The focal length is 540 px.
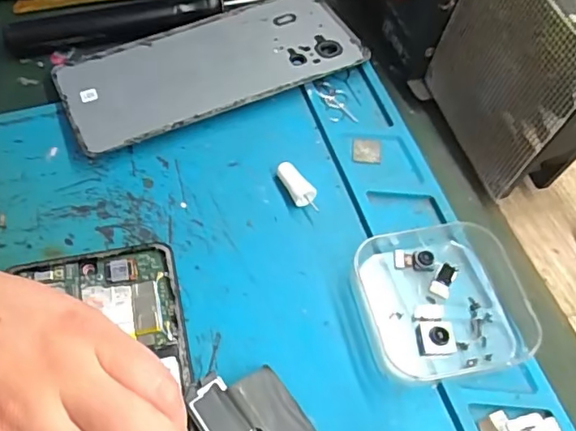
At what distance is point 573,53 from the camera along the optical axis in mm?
207

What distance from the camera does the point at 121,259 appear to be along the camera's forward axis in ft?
0.751

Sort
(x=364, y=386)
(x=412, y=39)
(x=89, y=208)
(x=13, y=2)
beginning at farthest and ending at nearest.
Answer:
(x=13, y=2) → (x=412, y=39) → (x=89, y=208) → (x=364, y=386)

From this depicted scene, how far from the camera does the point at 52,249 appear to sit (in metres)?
0.236

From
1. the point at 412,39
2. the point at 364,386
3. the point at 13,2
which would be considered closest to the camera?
the point at 364,386

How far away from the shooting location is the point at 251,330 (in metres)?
0.225

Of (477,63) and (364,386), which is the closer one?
(364,386)

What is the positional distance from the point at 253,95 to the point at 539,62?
0.418 ft

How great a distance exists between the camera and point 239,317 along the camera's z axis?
0.228 m

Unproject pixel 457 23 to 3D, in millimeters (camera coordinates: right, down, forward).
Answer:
(74, -85, 260)

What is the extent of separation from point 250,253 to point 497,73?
13.0 centimetres

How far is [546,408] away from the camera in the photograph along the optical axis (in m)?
0.216

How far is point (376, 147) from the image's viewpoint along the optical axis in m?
0.280

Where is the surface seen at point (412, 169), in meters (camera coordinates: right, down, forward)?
(0.058, -0.021, 0.270)

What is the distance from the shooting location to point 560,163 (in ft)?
0.825

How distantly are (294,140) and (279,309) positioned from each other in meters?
0.092

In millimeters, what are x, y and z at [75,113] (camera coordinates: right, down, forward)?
(-111, -53, 273)

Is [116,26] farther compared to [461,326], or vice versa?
[116,26]

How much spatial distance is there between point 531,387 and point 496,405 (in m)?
0.015

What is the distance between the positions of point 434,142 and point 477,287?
0.292ft

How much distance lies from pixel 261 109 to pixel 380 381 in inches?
5.88

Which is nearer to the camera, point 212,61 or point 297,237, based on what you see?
point 297,237

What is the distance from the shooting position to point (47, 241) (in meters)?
0.238
